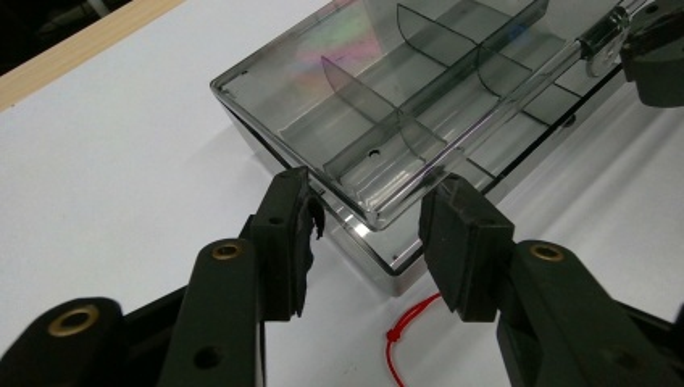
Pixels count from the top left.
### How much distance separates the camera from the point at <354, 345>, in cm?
Looks like 14.3 cm.

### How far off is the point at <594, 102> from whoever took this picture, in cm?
Estimated at 14.3 cm.

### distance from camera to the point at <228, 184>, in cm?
The camera is 19.4 cm from the point at <228, 184>.

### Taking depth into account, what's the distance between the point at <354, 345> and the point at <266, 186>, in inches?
Around 3.7 in, point to point.

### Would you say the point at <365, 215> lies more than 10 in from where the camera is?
no

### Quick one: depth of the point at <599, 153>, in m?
It's about 0.167 m away.

